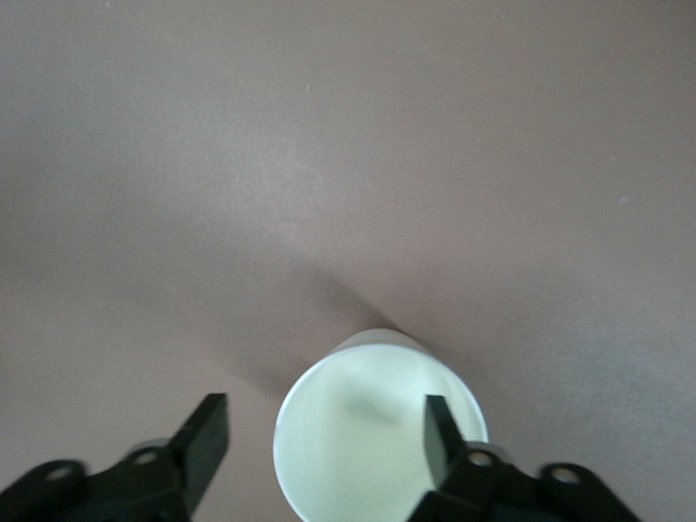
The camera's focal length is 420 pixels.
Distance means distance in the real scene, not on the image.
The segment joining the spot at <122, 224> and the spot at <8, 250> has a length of 2.8 inches.
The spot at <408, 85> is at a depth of 8.8 inches.
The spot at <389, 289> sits 9.0 inches from the camera.
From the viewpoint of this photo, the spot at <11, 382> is 9.8 inches away.
